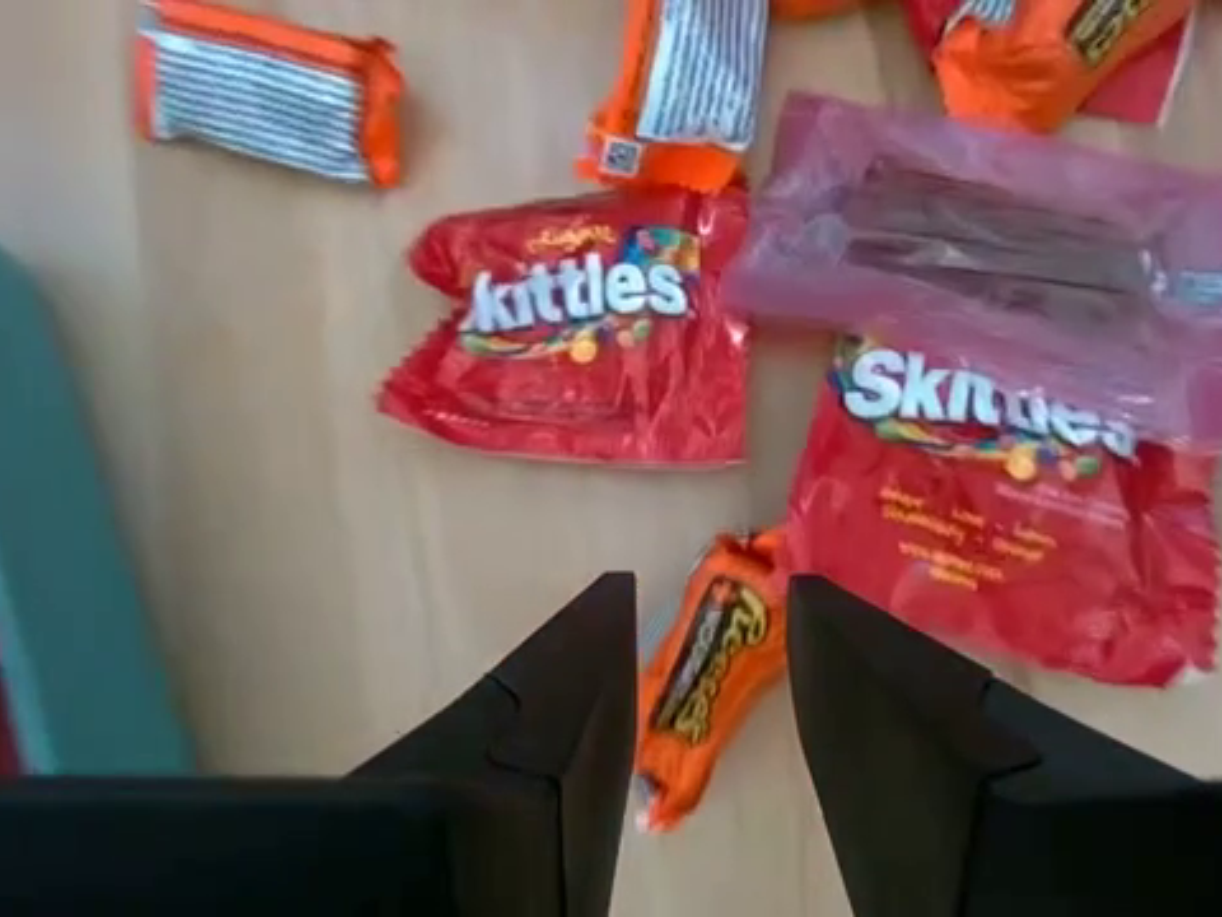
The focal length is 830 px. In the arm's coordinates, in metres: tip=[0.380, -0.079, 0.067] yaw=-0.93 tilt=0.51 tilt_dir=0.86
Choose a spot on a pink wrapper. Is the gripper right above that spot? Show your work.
Pink wrapper: at (1027, 243)
Where the gripper would land: (738, 602)
Offset right in the picture ≈ 0.063 m
Offset up in the picture ≈ 0.076 m
Picture right, in the arm's axes = (cos(yaw), sin(yaw)) = (cos(-0.93), sin(-0.93)) = (0.598, -0.802)
Picture up, in the arm's axes = (-sin(yaw), cos(yaw)) = (0.802, 0.598)
Move = offset right × picture right + offset up × picture up = 0.063 × (0.598, -0.802) + 0.076 × (0.802, 0.598) = (0.099, -0.005) m
Target = tip + move = (0.380, -0.079) + (0.099, -0.005) = (0.479, -0.084) m
Length of the move = √(0.099² + (-0.005)²) = 0.099 m
Lined up (within 0.02 m)? 0.099 ≥ 0.02, so no
